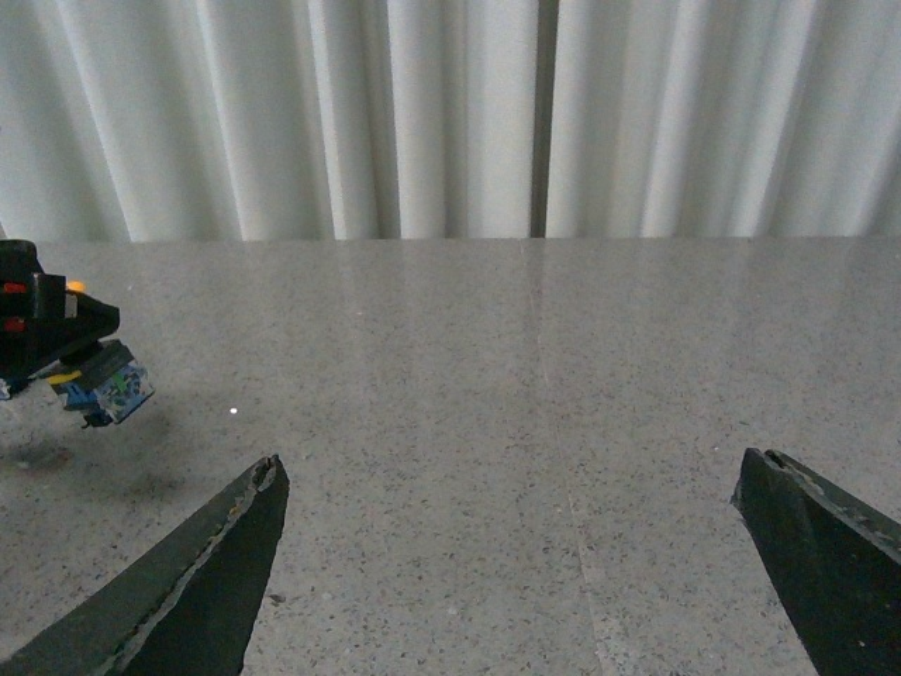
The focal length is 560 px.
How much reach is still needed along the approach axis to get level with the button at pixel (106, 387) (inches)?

6.6 in.

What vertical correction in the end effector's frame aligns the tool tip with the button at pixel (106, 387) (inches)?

Down: 3.9 in.

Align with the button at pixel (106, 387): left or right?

Left.

